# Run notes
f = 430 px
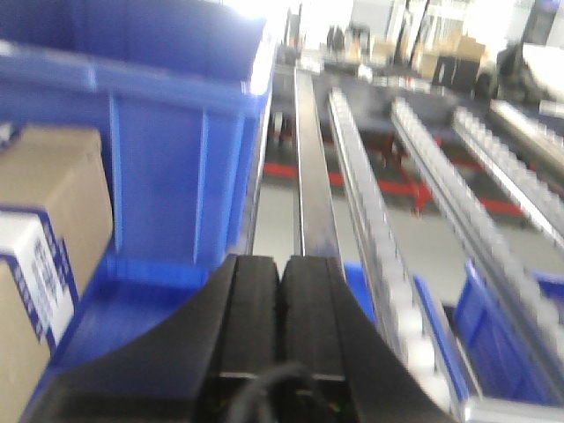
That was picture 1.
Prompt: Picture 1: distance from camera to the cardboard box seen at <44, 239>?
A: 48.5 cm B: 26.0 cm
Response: B

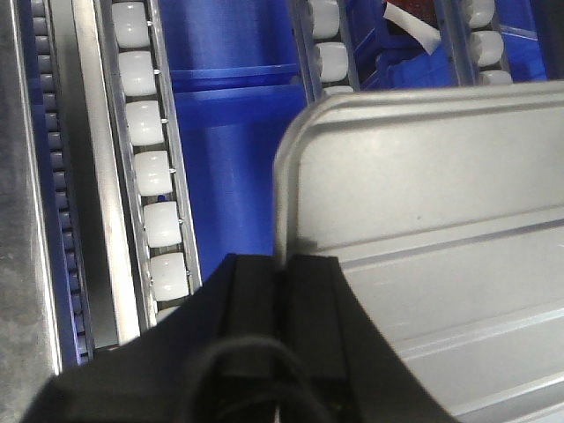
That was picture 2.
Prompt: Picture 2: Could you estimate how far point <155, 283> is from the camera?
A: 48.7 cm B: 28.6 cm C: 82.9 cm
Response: B

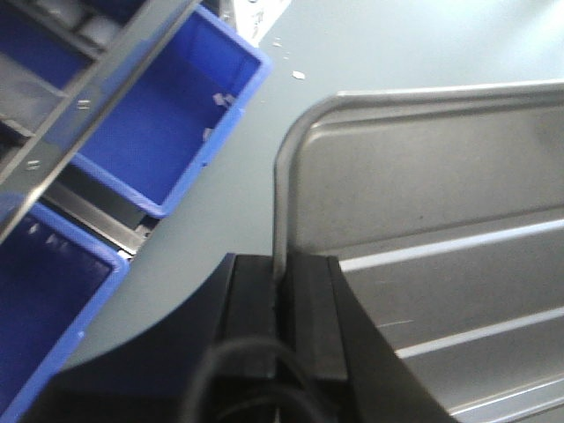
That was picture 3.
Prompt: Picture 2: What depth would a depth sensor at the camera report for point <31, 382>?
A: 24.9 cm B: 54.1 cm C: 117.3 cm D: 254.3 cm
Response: A

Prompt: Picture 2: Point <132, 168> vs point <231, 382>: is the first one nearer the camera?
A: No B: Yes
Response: A

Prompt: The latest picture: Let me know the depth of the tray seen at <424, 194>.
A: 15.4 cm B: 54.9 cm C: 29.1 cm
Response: A

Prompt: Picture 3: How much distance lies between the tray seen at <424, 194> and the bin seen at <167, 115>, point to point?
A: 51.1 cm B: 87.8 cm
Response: B

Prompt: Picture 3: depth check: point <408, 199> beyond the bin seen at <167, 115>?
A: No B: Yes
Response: A

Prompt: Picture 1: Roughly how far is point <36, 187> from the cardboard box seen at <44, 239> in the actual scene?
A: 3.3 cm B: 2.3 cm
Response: A

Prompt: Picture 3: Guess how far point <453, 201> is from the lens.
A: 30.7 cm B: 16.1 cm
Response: B

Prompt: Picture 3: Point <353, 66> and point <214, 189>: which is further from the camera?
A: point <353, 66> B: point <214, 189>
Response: A

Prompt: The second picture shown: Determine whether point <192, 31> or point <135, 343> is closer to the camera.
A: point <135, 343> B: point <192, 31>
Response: A

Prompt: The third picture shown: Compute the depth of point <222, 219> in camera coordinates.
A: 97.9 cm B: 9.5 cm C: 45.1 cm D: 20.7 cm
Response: A

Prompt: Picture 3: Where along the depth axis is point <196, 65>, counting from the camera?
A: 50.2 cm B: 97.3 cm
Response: B

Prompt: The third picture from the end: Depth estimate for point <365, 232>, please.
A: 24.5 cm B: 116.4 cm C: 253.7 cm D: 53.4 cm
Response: D

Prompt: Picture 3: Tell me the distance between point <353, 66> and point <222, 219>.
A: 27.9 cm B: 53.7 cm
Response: B

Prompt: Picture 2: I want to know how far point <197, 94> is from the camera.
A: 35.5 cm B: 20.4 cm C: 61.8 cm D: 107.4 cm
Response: C

